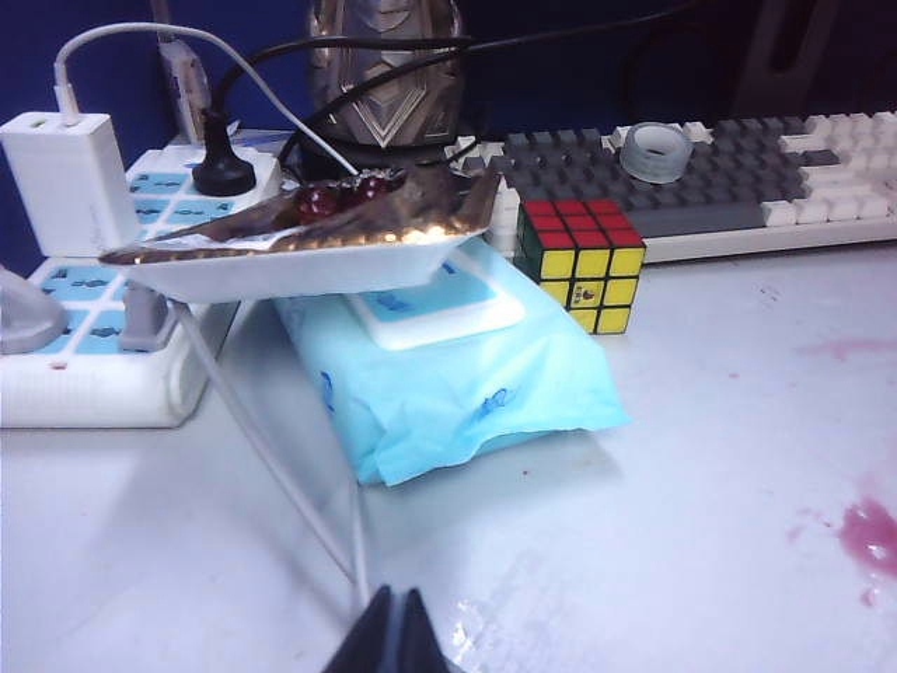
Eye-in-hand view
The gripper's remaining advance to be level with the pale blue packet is 148 mm.
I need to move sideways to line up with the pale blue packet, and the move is 4 mm right.
